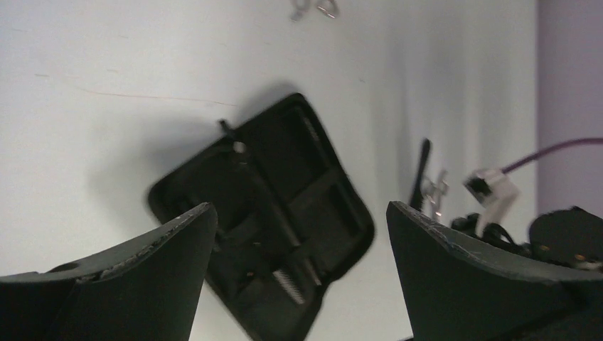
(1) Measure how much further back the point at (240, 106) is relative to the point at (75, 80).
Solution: ~7.6 cm
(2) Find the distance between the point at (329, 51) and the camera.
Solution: ~39.0 cm
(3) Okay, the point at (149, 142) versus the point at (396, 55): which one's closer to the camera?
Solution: the point at (149, 142)
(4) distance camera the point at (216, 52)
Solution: ~31.3 cm
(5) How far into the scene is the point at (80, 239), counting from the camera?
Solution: ~25.1 cm
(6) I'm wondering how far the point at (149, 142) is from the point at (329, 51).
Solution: ~24.3 cm
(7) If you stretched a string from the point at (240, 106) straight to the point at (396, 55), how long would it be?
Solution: ~26.6 cm
